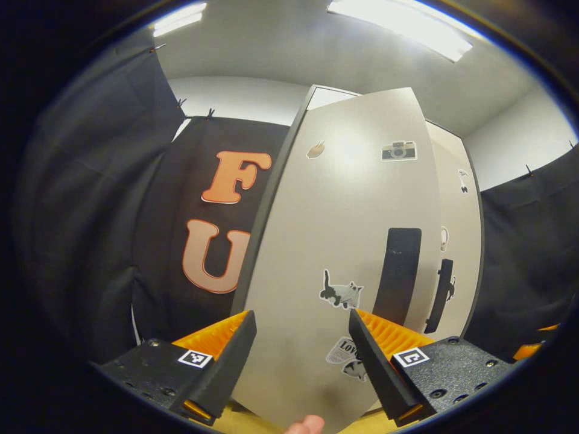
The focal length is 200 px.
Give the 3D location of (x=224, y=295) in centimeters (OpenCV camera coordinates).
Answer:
(-26.6, 35.2, 68.7)

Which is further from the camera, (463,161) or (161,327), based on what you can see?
(161,327)

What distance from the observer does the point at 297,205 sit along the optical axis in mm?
310

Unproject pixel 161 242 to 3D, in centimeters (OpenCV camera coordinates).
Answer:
(-54.4, 11.6, 68.4)

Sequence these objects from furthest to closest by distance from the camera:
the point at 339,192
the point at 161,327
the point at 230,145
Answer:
the point at 230,145 → the point at 161,327 → the point at 339,192

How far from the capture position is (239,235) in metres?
0.76

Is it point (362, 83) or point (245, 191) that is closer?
point (245, 191)

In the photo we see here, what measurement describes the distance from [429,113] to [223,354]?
2.19m

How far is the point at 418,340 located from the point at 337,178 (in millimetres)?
252

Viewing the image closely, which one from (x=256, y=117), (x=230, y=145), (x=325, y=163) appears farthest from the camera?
(x=256, y=117)

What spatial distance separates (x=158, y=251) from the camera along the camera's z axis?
667 millimetres

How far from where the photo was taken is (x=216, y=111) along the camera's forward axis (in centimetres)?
109.1

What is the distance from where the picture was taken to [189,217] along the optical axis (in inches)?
29.30

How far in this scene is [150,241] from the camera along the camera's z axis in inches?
25.71

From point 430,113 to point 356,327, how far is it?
6.968 ft

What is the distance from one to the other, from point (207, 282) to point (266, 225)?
0.54 m

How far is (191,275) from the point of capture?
68.5 cm

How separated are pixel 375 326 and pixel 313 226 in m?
0.18

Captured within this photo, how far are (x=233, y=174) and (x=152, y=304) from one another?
2.476ft

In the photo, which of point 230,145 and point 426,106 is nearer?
point 230,145

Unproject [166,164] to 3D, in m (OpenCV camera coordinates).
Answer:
(-0.598, -0.284, 0.760)

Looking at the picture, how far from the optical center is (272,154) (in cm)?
88.6

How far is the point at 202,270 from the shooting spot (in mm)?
698
